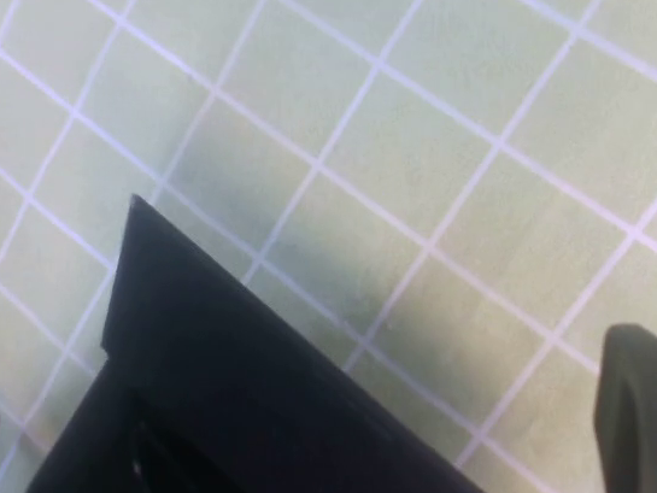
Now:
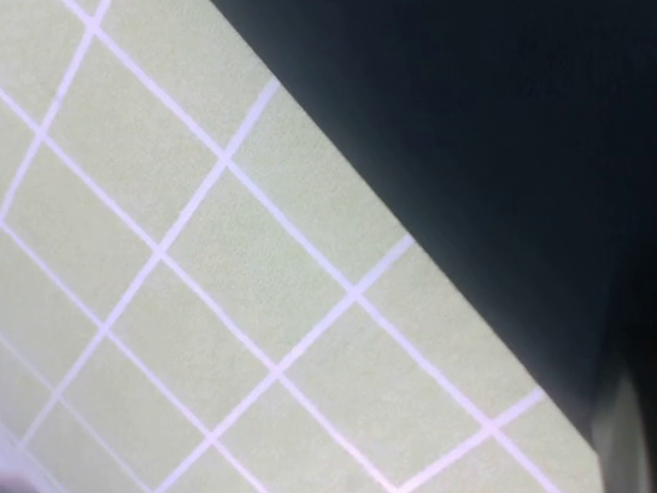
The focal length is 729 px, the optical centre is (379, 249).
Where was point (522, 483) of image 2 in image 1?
out of view
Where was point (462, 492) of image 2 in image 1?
out of view
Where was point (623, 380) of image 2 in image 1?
on the gripper
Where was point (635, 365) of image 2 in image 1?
on the gripper
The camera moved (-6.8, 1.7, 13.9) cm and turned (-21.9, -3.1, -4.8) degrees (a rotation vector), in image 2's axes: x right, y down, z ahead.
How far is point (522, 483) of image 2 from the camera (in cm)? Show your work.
Same point in image 1: out of view, so can't triangulate
Estimated depth ≈ 18.9 cm
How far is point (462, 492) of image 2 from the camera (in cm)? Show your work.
Same point in image 1: out of view, so can't triangulate
Estimated depth ≈ 19.8 cm
